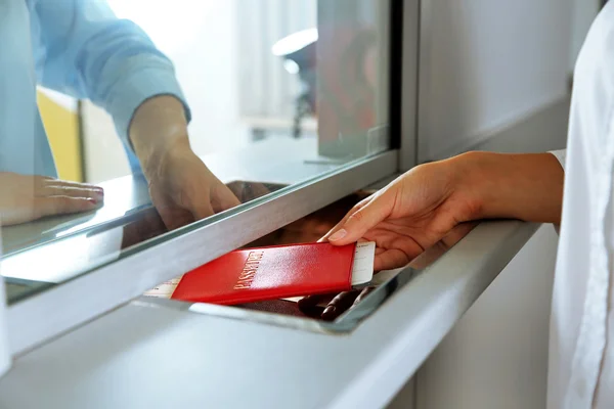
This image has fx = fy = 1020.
Prompt: Which is the closer of the two, point column 389, row 338 or the red passport?
Response: Point column 389, row 338 is in front.

Prompt: Could you tell me how far apart the red passport @ column 275, row 274 and point column 389, row 338 really are?
Response: Roughly 147 mm.

Prompt: Which is the closer of the two, point column 207, row 157 or point column 20, row 263?
Response: It looks like point column 20, row 263 is nearer.

